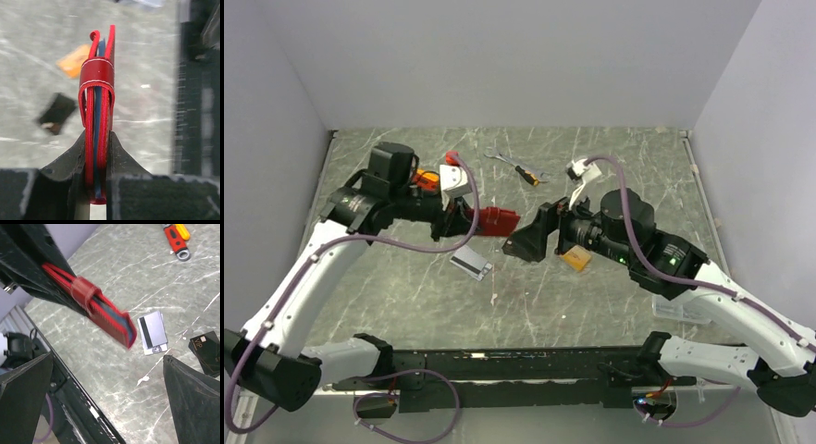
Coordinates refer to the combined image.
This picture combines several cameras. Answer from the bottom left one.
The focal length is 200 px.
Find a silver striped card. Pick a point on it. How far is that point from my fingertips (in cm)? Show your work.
Where the fingertips would meet: at (105, 358), depth ≈ 14.9 cm
Silver striped card: at (152, 331), depth ≈ 48.4 cm
Ahead = object depth - fingertip depth = 48.4 - 14.9 = 33.5 cm
Right of the fingertips ≈ 10.0 cm
Down from the fingertips ≈ -2.1 cm
Total distance = √(ahead² + right² + down²) = √(33.5² + 10.0² + (-2.1)²) = 35.0 cm
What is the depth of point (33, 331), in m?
0.66
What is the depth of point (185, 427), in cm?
10.2
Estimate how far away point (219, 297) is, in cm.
45.4
